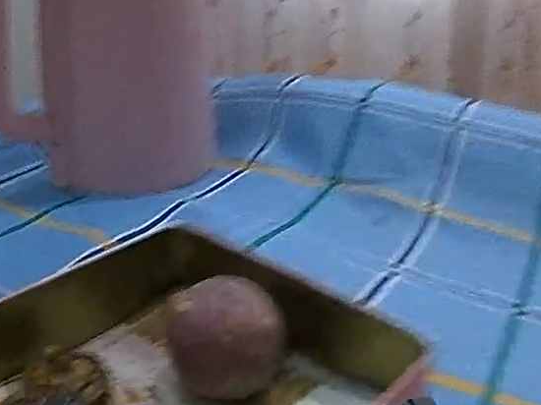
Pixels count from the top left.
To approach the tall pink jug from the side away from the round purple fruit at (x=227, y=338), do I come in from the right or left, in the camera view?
Left
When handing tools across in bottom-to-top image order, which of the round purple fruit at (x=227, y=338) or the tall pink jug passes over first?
The round purple fruit
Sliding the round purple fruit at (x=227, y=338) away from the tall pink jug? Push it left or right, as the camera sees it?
Right
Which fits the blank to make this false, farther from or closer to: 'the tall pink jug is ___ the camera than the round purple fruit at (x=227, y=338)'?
Closer to
